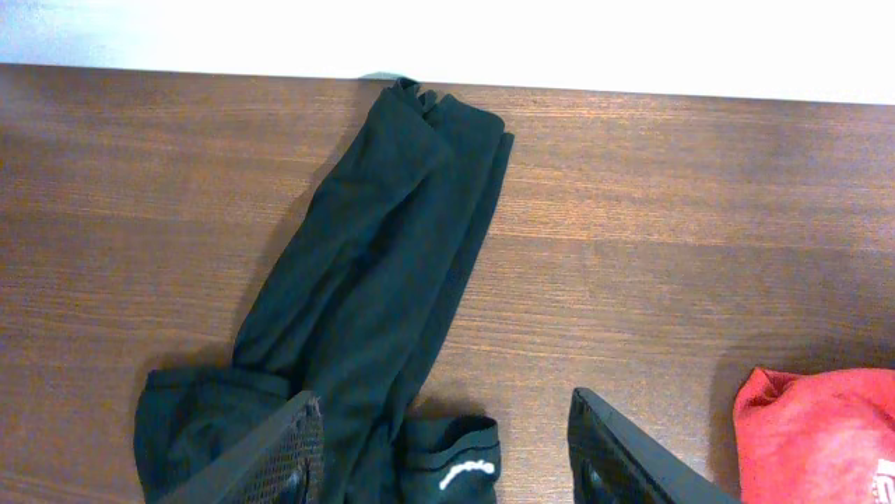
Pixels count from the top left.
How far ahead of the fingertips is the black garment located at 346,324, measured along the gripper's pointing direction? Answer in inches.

Looks like 9.3 inches.

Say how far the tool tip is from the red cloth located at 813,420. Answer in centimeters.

Roughly 38.8 centimeters.

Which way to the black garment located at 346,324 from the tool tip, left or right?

Left, that's it.

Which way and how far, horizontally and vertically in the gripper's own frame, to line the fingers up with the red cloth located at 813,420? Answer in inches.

In the gripper frame, pointing the fingers straight at the red cloth located at 813,420 calls for a shift of 11.1 inches to the right and 7.7 inches down.

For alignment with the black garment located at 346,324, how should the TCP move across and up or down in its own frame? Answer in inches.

Move 3.3 inches to the left and 5.6 inches down.

